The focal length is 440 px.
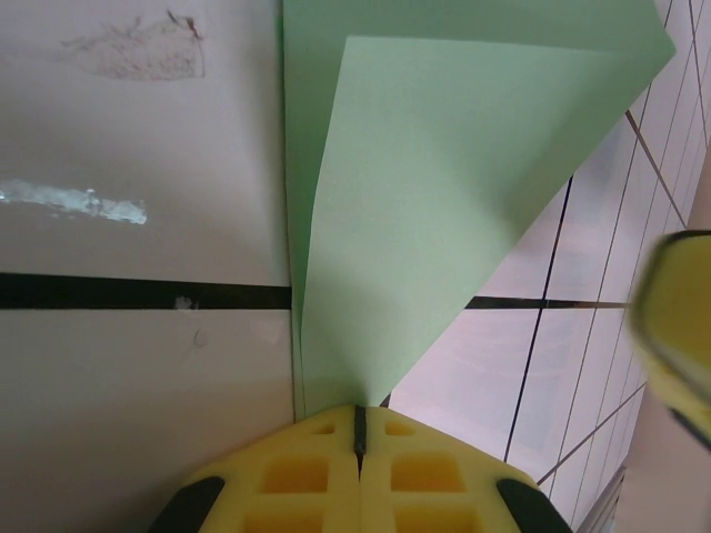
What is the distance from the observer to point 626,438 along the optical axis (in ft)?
1.681

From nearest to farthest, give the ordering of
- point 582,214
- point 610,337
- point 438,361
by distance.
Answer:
1. point 438,361
2. point 582,214
3. point 610,337

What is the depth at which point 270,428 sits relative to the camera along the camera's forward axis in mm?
80

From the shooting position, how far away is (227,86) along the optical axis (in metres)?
0.060

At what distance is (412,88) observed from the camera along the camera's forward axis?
0.231ft

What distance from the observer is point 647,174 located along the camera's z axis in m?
0.292

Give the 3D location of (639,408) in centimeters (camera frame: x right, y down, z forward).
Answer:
(37.5, 18.2, 57.1)

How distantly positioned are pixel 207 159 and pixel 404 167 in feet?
0.108

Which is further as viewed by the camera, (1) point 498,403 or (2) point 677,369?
(1) point 498,403

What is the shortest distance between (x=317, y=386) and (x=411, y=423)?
1.9cm

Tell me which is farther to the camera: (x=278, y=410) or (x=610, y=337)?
(x=610, y=337)

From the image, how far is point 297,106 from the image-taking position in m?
0.066

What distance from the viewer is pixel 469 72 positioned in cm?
7.3

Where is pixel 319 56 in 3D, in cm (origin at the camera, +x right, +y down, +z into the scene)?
(-0.5, -3.2, 6.5)

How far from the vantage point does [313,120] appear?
0.067m

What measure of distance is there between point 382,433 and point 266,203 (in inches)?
1.79

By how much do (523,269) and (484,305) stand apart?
0.029 m

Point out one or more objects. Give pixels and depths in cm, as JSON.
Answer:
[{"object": "sheet", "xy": [444, 200], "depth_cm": 8.3}]
